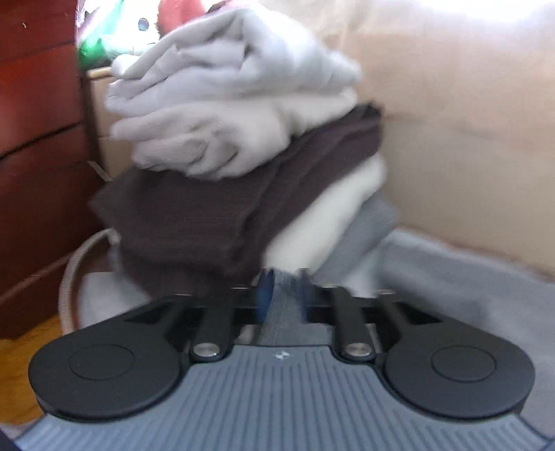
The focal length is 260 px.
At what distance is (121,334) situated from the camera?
0.199 feet

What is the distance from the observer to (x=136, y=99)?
17.7 centimetres

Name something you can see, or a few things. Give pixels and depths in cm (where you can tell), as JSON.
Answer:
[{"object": "dark red wooden cabinet", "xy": [38, 139]}, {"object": "beige sofa", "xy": [451, 121], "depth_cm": 33.3}, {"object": "grey garment", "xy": [468, 295]}]

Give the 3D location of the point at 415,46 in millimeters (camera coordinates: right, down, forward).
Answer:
(227, -297, 310)

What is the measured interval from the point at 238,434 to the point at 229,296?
62 mm

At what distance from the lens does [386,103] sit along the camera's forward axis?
1.287 ft

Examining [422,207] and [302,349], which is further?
[422,207]

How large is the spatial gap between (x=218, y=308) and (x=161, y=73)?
0.596 feet

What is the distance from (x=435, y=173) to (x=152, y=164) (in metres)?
0.426

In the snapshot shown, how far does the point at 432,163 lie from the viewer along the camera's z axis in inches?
15.09

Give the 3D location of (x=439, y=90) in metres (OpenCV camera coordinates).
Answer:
(0.263, -0.219, 0.323)

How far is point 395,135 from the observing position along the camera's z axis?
1.323 ft

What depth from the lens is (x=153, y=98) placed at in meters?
0.173

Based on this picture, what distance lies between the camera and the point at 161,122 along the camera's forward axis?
17.5 cm

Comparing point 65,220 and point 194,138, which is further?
point 65,220

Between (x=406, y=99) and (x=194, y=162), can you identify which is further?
(x=406, y=99)

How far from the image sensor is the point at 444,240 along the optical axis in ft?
1.375

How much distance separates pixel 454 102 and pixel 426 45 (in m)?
0.108
